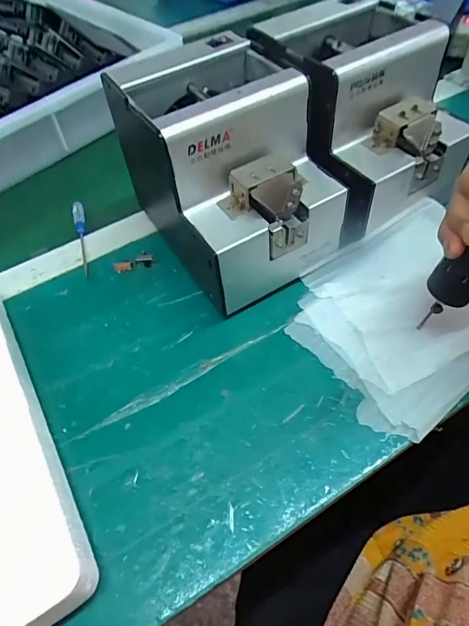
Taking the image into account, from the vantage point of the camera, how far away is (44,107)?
1.567ft

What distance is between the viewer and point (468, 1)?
68.6 centimetres

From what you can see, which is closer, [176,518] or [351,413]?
[176,518]

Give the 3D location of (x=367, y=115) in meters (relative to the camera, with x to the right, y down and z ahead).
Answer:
(0.116, -0.172, 0.372)

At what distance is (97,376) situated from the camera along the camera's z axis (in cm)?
34.9

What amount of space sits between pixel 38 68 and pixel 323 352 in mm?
459

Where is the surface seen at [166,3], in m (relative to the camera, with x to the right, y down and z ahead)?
(-0.149, -0.683, 0.947)

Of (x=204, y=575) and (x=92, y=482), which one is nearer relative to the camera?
(x=204, y=575)

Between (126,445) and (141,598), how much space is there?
0.316 ft

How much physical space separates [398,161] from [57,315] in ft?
1.065

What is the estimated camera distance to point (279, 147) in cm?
34.9

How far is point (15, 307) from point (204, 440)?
0.218 meters

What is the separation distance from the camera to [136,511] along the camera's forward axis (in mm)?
288

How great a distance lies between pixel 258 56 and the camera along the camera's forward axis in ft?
1.148

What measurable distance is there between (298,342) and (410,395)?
94 mm

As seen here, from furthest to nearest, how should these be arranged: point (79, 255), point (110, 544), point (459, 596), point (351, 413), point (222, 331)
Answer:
1. point (79, 255)
2. point (222, 331)
3. point (351, 413)
4. point (110, 544)
5. point (459, 596)

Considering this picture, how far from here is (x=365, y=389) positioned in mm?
325

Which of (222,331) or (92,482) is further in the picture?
(222,331)

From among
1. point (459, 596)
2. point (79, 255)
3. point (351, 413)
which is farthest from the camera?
point (79, 255)

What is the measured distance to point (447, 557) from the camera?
0.928ft

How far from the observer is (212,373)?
34.3 centimetres

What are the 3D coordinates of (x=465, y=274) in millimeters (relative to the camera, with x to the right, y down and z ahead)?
(160, -27, 296)
